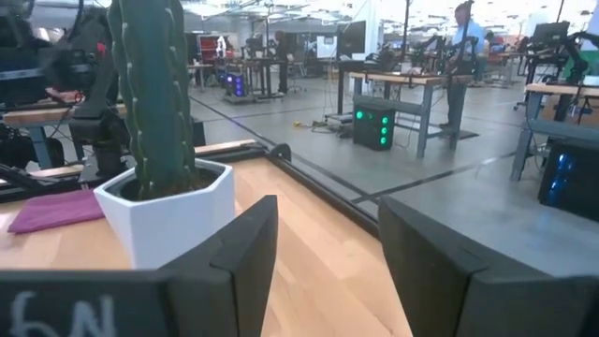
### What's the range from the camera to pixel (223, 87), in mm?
5202 mm

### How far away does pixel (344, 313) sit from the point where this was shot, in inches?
12.9 in

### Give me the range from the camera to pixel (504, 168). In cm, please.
274.0 cm

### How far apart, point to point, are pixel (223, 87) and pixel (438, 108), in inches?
133.1 in

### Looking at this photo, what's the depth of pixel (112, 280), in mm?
36 mm

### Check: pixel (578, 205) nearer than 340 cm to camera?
Yep

